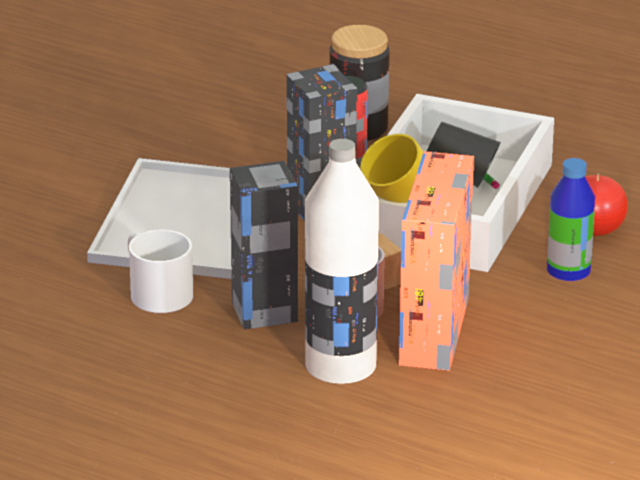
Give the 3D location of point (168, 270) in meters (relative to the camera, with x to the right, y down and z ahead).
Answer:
(-0.192, 0.039, 3.445)

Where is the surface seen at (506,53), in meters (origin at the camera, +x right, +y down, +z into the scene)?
(0.280, -0.280, 4.088)

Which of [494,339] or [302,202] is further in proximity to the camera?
[302,202]

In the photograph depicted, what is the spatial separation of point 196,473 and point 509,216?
0.664 metres

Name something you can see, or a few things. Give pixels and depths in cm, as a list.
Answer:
- box [264, 244]: 338.4 cm

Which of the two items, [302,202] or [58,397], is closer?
[58,397]

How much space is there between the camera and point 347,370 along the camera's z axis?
333.2 cm

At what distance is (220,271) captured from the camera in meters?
3.543

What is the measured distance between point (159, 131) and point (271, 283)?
53.6 centimetres

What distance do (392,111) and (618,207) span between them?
18.29 inches

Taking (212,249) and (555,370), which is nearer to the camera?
(555,370)

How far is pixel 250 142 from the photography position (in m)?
3.854

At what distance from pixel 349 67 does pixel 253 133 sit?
18.3cm

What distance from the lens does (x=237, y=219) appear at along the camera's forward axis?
3.387m

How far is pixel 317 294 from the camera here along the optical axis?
10.782 ft

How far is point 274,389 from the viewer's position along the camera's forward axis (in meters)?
3.329

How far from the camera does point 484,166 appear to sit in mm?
3685

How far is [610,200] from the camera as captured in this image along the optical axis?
359.4 cm
